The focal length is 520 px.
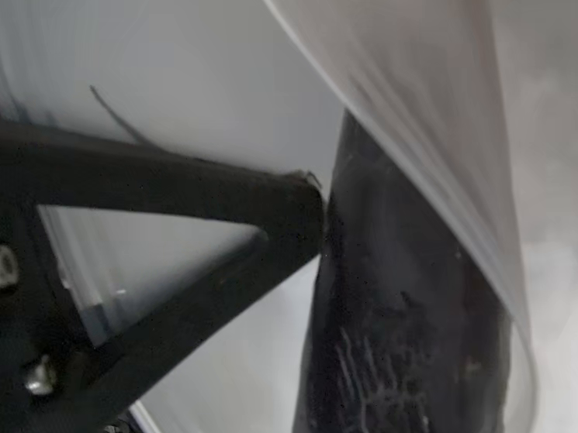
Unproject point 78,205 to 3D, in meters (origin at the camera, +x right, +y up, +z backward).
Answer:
(-0.037, 0.001, -0.105)

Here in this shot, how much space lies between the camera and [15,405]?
10.1cm

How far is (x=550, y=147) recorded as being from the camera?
17.1cm

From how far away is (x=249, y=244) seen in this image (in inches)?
4.40

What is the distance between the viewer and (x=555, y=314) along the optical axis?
17.0 centimetres

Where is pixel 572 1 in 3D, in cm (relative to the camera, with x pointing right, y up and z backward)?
(9.3, 6.5, -16.5)

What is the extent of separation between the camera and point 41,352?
10.4 cm

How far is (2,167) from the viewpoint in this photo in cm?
9.9

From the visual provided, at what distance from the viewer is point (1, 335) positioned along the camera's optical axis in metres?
0.100

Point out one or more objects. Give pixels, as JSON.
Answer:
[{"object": "dark purple eggplant", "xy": [398, 368]}]

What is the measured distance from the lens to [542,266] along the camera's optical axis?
6.84 inches
